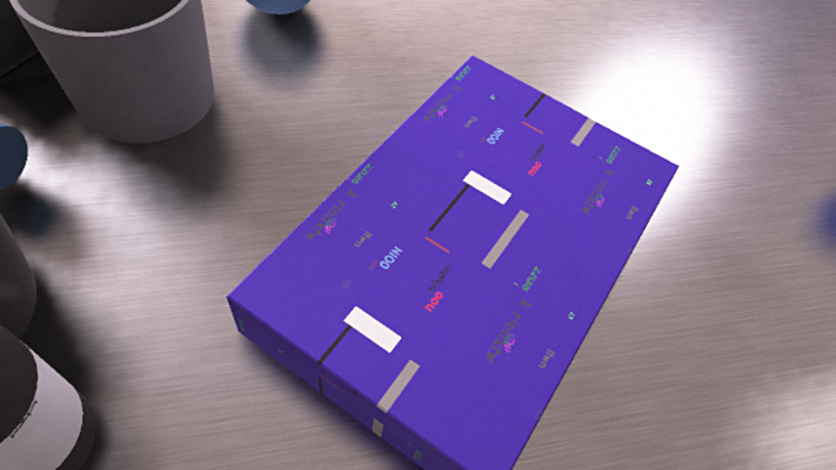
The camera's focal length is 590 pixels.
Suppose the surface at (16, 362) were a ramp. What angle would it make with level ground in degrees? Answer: 63
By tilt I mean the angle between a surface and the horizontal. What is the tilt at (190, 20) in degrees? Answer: 87
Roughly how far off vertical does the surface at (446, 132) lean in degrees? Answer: 90
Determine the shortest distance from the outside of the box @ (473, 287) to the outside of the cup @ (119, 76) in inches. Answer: 4.0
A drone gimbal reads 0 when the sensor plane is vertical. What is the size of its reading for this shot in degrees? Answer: 56
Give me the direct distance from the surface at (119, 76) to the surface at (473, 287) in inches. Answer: 7.5
